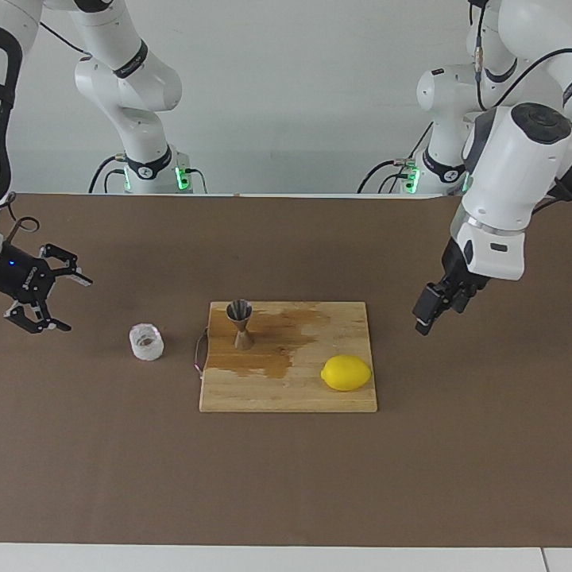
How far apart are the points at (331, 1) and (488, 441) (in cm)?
130.5
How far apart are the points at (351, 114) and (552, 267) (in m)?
0.96
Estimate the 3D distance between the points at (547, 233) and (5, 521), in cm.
126.1
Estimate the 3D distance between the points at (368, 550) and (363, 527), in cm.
3.2
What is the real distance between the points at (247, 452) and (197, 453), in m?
0.09
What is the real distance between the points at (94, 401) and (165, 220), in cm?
47.6
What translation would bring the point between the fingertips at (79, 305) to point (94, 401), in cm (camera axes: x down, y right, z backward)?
18.3, 1.1, -3.8
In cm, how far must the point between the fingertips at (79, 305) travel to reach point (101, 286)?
19.7
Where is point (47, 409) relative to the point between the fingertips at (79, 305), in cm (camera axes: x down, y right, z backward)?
19.4, -7.1, -2.4
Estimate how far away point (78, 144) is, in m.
1.87
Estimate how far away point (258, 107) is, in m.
1.76
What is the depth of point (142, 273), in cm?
109.9
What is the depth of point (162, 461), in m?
0.85
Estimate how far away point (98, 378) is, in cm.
94.3
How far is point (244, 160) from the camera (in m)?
1.94
